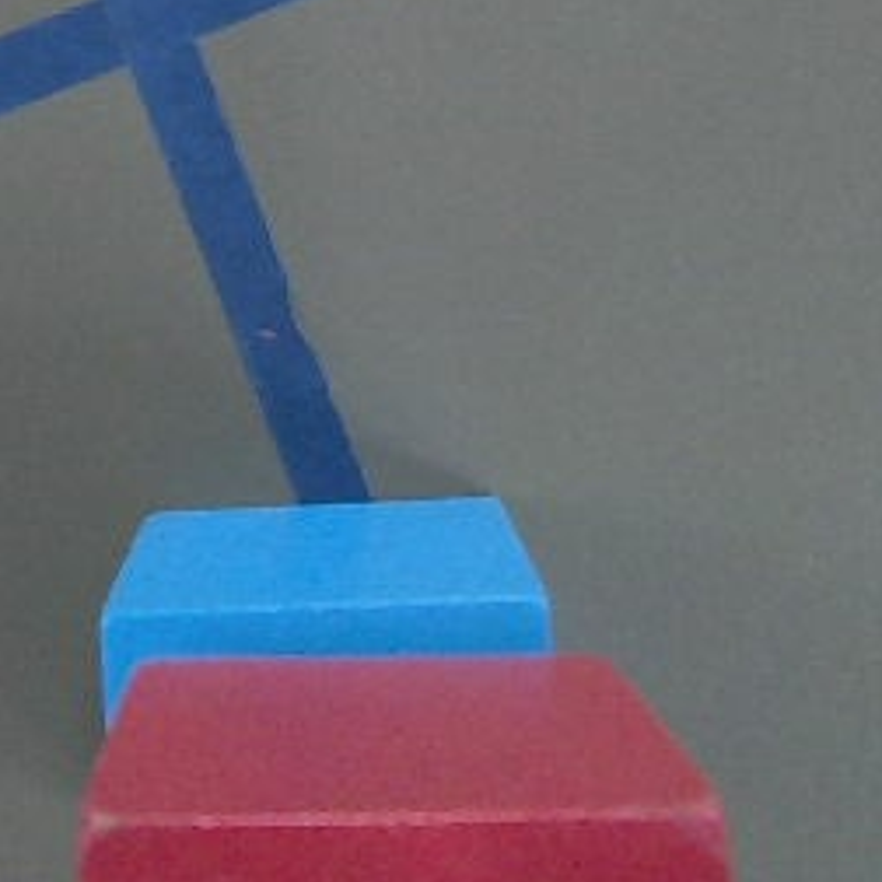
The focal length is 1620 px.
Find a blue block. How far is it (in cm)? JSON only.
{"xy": [404, 593], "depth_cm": 18.0}
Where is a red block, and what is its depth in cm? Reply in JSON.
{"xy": [372, 873], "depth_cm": 12.7}
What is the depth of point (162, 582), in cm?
18.9
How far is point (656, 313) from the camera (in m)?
0.225
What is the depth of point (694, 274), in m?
0.225
